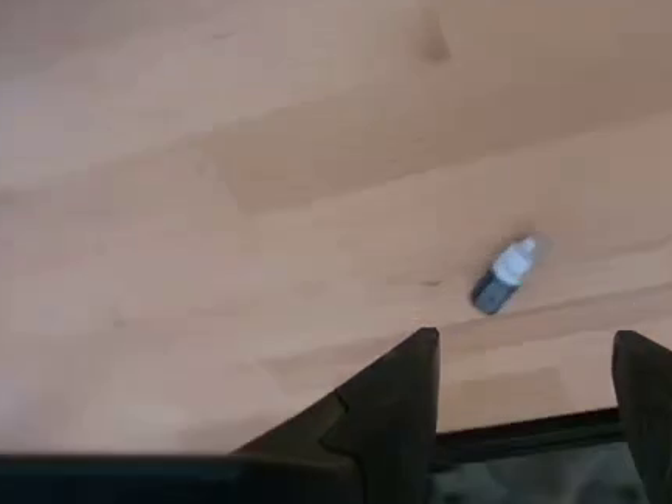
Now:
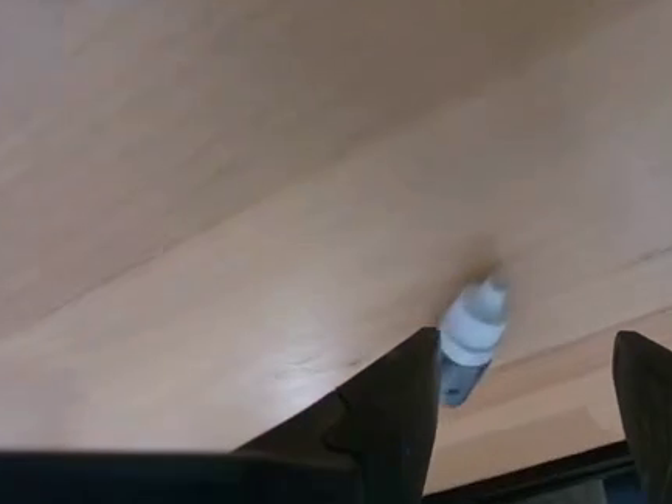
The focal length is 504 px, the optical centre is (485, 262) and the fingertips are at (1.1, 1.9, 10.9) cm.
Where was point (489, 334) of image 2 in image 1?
[525, 264]
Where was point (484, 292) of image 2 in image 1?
[526, 243]
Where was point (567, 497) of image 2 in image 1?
[552, 460]
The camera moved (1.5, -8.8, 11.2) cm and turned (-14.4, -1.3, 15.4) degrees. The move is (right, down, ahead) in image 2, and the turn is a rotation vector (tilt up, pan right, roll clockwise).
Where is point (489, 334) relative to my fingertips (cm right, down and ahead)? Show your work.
Match in image 1: (525, 264)
Lens distortion: small
Corrected for the turn = (525, 264) rotated by (14.4, 1.3, -15.4) degrees = (520, 123)
Shift in y = 123 - 334 = -211 px
Pixels from centre = 123 - 262 = -139 px
Depth = (focal length * move down - pixels from centre * move ahead) / shift = (504 * (-8.8) - (-139) * 11.2) / (-211) = (-4435.2 - (-1556.8)) / (-211) = -2878.4 / (-211) = 13.6 cm
Right of the camera = (x - centre x) * depth / focal length = (489 - 485) * 13.6 / 504 = 0.1 cm
Down from the camera = (y - centre y) * depth / focal length = (334 - 262) * 13.6 / 504 = 1.9 cm
From the fingertips = (right, down, depth) - fingertips = (0.1, 1.9, 13.6) - (1.1, 1.9, 10.9) = (-1.0, 0.0, 2.7) cm
Between the fingers? no
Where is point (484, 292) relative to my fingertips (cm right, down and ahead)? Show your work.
Match in image 1: (526, 243)
Lens distortion: small
Corrected for the turn = (526, 243) rotated by (14.4, 1.3, -15.4) degrees = (515, 101)
Shift in y = 101 - 292 = -191 px
Pixels from centre = 101 - 262 = -161 px
Depth = (focal length * move down - pixels from centre * move ahead) / shift = (504 * (-8.8) - (-161) * 11.2) / (-191) = (-4435.2 - (-1803.2)) / (-191) = -2632 / (-191) = 13.8 cm
Right of the camera = (x - centre x) * depth / focal length = (484 - 485) * 13.8 / 504 = 0.0 cm
Down from the camera = (y - centre y) * depth / focal length = (292 - 262) * 13.8 / 504 = 0.8 cm
From the fingertips = (right, down, depth) - fingertips = (0.0, 0.8, 13.8) - (1.1, 1.9, 10.9) = (-1.1, -1.1, 2.9) cm
Between the fingers? no
